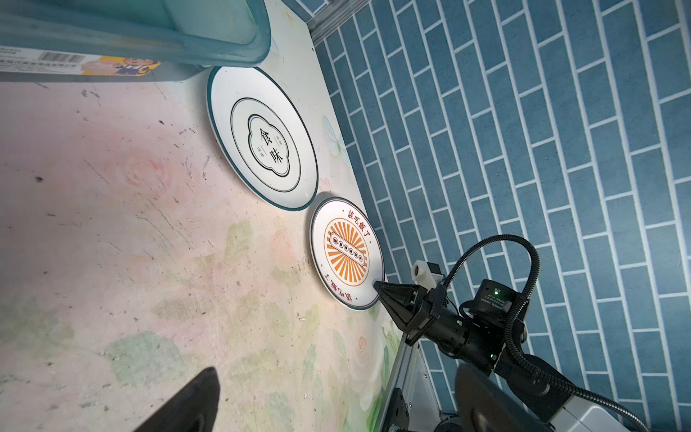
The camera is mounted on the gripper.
Q1. Give the straight-line distance between the teal plastic bin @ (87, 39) and the tool tip.
(A) 168 mm
(B) 250 mm
(C) 113 mm
A1. (A) 168 mm

Q2. The red-lettered plate @ (346, 249) — left of the gripper or not?
(A) No
(B) Yes
A2. (A) No

Q3. How far ahead of your fingertips is the red-lettered plate @ (346, 249), counting only the way the gripper faces?
(A) 198 mm
(B) 311 mm
A3. (B) 311 mm

